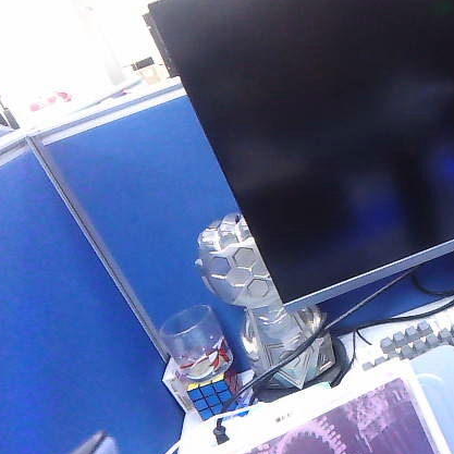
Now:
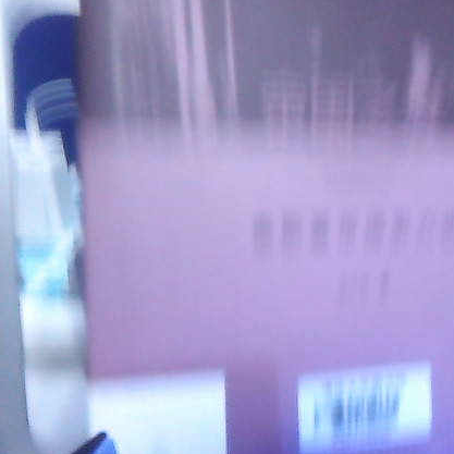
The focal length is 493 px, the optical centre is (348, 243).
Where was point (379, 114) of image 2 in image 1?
out of view
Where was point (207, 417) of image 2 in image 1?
out of view
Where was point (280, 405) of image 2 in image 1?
out of view
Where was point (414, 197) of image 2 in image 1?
out of view
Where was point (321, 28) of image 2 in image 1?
out of view
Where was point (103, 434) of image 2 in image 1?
on the gripper
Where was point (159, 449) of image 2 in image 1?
out of view
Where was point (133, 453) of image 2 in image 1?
out of view
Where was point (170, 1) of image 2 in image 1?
out of view
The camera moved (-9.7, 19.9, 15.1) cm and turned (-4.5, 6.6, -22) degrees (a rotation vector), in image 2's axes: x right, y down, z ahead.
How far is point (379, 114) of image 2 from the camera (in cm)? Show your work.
Same point in image 1: out of view, so can't triangulate
Estimated depth: about 14.6 cm
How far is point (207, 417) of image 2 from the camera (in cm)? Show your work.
Same point in image 1: out of view, so can't triangulate
Estimated depth: about 13.8 cm
